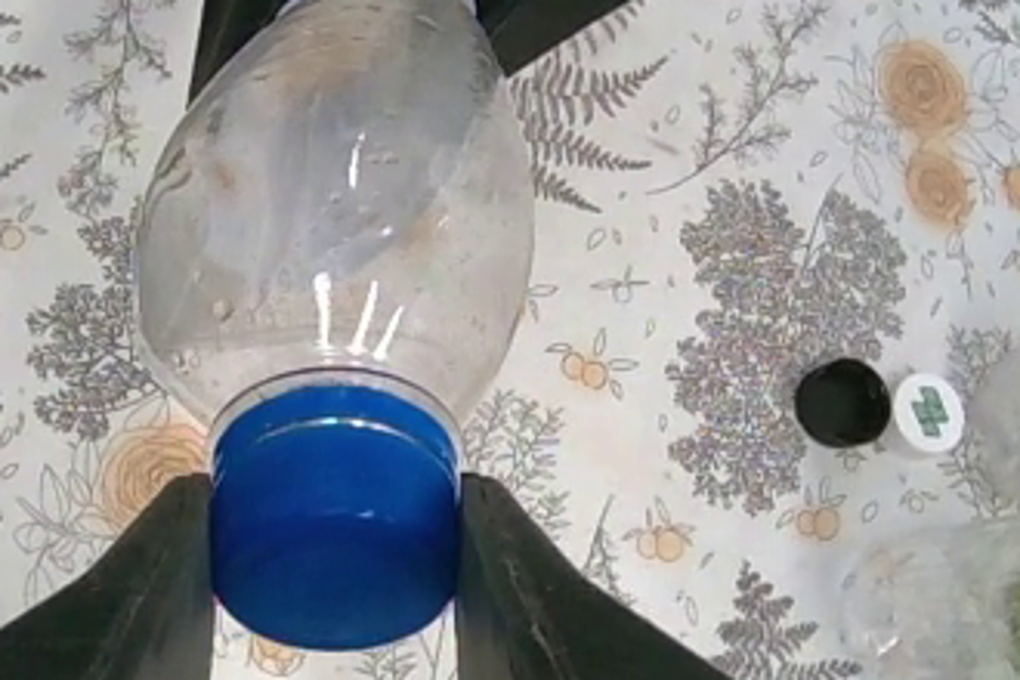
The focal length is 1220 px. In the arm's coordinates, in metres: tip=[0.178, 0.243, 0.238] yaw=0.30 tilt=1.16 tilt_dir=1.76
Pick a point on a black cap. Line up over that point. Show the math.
Black cap: pixel (839, 397)
Going straight down, the gripper lands at: (339, 506)
Error right in the picture ≈ 0.230 m
Error up in the picture ≈ 0.077 m
Picture right, in the arm's axes = (cos(yaw), sin(yaw)) = (cos(0.30), sin(0.30)) = (0.955, 0.296)
Picture up, in the arm's axes = (-sin(yaw), cos(yaw)) = (-0.296, 0.955)
Move = error right * picture right + error up * picture up = 0.230 * (0.955, 0.296) + 0.077 * (-0.296, 0.955) = (0.197, 0.142) m
New position = tip + move = (0.178, 0.243) + (0.197, 0.142) = (0.375, 0.385) m
Distance to move = sqrt(0.197^2 + 0.142^2) = 0.243 m
Lined up to begin with (within 0.02 m)? 0.243 >= 0.02, so no
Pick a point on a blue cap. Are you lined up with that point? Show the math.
Blue cap: pixel (332, 474)
Going straight down, the gripper lands at: (339, 506)
Error right in the picture ≈ -0.005 m
Error up in the picture ≈ 0.001 m
Picture right, in the arm's axes = (cos(yaw), sin(yaw)) = (cos(0.30), sin(0.30)) = (0.955, 0.296)
Picture up, in the arm's axes = (-sin(yaw), cos(yaw)) = (-0.296, 0.955)
Move = error right * picture right + error up * picture up = -0.005 * (0.955, 0.296) + 0.001 * (-0.296, 0.955) = (-0.005, -0.001) m
New position = tip + move = (0.178, 0.243) + (-0.005, -0.001) = (0.173, 0.242) m
Distance to move = sqrt((-0.005)^2 + (-0.001)^2) = 0.005 m
Lined up (within 0.02 m)? 0.005 < 0.02, so yes
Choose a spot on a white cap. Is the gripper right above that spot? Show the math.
White cap: pixel (928, 415)
Going straight down, the gripper lands at: (339, 506)
Error right in the picture ≈ 0.259 m
Error up in the picture ≈ 0.070 m
Picture right, in the arm's axes = (cos(yaw), sin(yaw)) = (cos(0.30), sin(0.30)) = (0.955, 0.296)
Picture up, in the arm's axes = (-sin(yaw), cos(yaw)) = (-0.296, 0.955)
Move = error right * picture right + error up * picture up = 0.259 * (0.955, 0.296) + 0.070 * (-0.296, 0.955) = (0.227, 0.144) m
New position = tip + move = (0.178, 0.243) + (0.227, 0.144) = (0.405, 0.387) m
Distance to move = sqrt(0.227^2 + 0.144^2) = 0.269 m
Lined up (within 0.02 m)? 0.269 >= 0.02, so no
